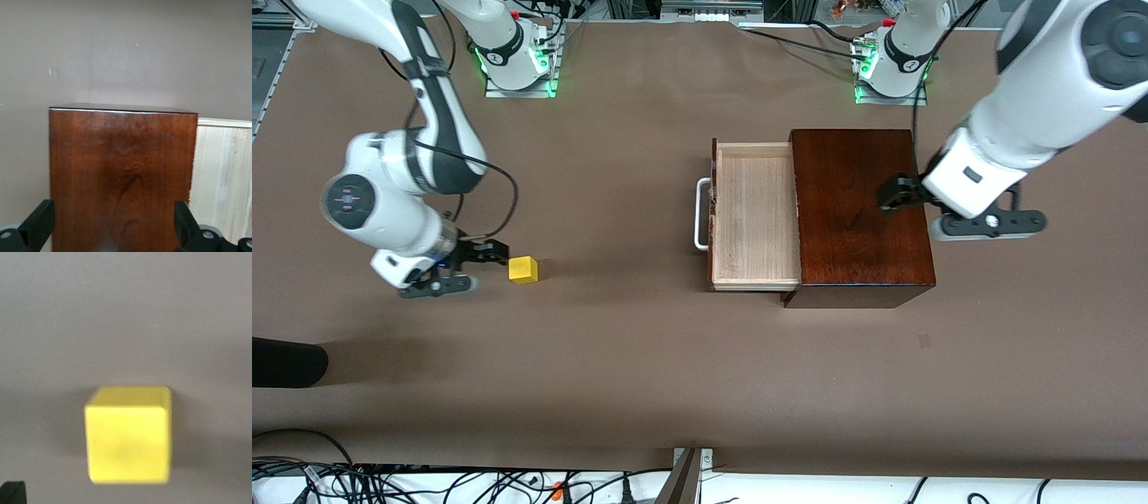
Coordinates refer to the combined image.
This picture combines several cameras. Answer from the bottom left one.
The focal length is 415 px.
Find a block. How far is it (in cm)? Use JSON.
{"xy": [128, 434], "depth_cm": 24.9}
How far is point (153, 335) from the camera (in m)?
0.289
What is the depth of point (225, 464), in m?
0.305
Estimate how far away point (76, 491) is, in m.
0.312
